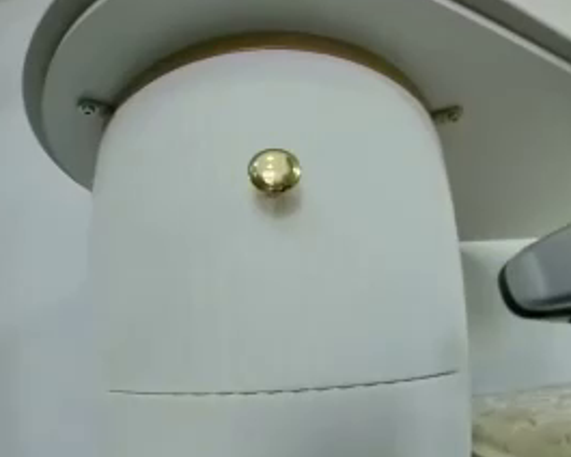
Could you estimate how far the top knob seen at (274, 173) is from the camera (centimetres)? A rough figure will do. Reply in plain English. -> The z-distance from the camera to the top knob seen at (274, 173) is 17 centimetres.
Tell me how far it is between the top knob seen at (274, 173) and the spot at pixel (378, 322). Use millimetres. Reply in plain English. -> Measured point to point, the top knob seen at (274, 173) and the spot at pixel (378, 322) are 97 millimetres apart.
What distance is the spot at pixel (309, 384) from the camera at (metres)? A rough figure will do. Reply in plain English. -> Relative to the camera, the spot at pixel (309, 384) sits at a depth of 0.15 metres.
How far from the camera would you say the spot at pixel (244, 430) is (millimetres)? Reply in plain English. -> Along the camera's viewing axis, the spot at pixel (244, 430) is 135 millimetres out.
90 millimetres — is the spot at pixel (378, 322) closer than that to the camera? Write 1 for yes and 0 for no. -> 0
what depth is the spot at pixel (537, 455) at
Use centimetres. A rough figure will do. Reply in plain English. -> The spot at pixel (537, 455) sits 18 centimetres from the camera.
